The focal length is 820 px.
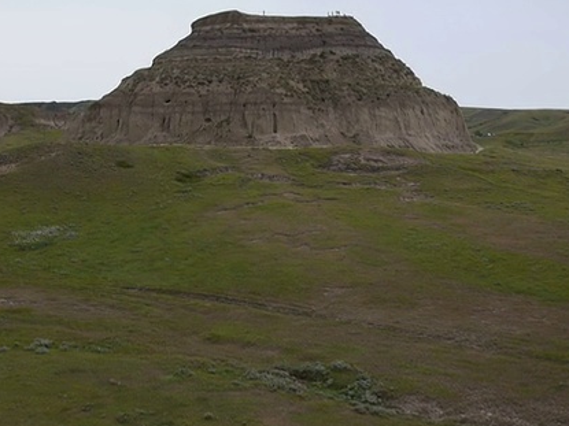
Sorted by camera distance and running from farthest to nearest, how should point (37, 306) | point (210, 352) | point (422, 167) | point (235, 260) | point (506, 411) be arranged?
point (422, 167)
point (235, 260)
point (37, 306)
point (210, 352)
point (506, 411)

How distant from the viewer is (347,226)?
58.1 m

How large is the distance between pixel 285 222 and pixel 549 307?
22308 mm

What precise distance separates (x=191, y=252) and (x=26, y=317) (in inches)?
587

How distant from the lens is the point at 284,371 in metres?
32.5

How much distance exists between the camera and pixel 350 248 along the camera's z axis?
5246cm

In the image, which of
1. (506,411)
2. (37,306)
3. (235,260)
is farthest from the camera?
(235,260)

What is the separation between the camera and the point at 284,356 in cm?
3439

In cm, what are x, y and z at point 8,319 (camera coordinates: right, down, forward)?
(-1292, 502, 3855)

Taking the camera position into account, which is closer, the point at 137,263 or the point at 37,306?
the point at 37,306

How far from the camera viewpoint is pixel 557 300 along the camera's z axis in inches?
1669

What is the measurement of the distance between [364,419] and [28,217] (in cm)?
4056

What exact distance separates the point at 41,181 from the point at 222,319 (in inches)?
1396

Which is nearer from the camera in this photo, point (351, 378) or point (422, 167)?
point (351, 378)

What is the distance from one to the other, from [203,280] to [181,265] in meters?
3.70

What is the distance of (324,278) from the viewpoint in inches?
1824

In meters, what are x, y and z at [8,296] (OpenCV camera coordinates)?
(-14.41, 4.37, 42.98)

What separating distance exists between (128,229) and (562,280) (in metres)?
29.6

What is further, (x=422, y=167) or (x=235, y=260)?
(x=422, y=167)

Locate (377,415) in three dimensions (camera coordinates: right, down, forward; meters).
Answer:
(3.19, 6.95, 28.22)

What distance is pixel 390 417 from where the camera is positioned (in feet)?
92.4

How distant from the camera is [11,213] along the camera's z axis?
6213cm

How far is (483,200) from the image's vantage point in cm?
6863
